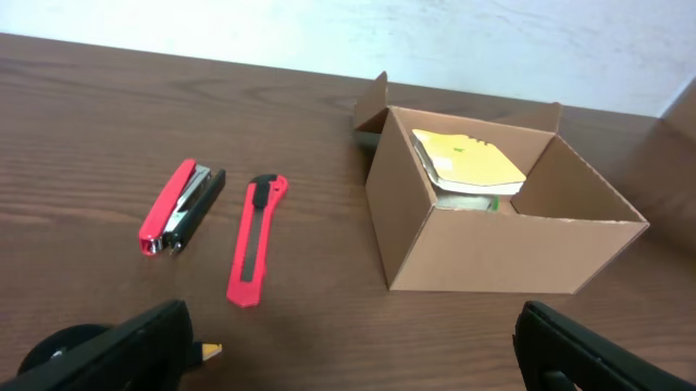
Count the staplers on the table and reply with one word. One
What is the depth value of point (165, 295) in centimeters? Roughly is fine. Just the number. 24
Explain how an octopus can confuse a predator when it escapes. An octopus can squirt a cloud of dark ink to hide its getaway.
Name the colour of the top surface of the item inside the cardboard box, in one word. Yellow
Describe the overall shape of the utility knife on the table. Long and narrow
